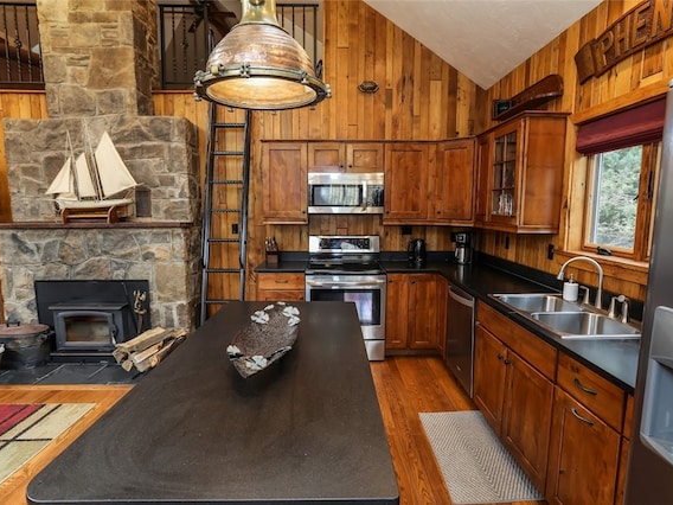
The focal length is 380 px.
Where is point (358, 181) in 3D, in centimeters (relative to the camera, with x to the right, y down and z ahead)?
(22, -71, 382)

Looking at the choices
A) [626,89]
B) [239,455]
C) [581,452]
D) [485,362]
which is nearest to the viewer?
[239,455]

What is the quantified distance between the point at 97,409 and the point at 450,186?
3562 mm

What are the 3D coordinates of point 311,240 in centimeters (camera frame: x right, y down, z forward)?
(-27, -14, 415)

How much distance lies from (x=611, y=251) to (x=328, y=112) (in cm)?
287

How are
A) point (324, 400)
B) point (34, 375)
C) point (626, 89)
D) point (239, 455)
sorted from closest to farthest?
point (239, 455)
point (324, 400)
point (626, 89)
point (34, 375)

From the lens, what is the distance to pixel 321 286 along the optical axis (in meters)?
3.61

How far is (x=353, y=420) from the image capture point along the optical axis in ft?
3.70

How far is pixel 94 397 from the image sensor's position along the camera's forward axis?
3088 millimetres

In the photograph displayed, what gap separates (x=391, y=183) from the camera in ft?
12.7

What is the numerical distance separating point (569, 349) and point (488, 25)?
263cm

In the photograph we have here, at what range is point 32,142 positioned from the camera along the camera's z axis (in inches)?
146

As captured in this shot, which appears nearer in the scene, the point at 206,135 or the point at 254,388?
the point at 254,388

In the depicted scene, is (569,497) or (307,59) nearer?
(307,59)

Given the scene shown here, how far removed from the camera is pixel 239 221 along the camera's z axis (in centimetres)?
417

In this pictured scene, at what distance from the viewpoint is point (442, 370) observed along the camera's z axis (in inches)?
140

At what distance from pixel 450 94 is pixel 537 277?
2188 mm

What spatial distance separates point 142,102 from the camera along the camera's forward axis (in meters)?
3.79

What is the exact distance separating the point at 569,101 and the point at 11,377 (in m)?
5.00

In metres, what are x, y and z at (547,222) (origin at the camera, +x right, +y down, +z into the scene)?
(1.51, -0.22, 2.71)

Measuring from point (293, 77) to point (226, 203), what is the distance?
308 centimetres

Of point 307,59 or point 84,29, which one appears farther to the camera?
point 84,29

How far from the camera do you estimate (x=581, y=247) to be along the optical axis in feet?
8.60
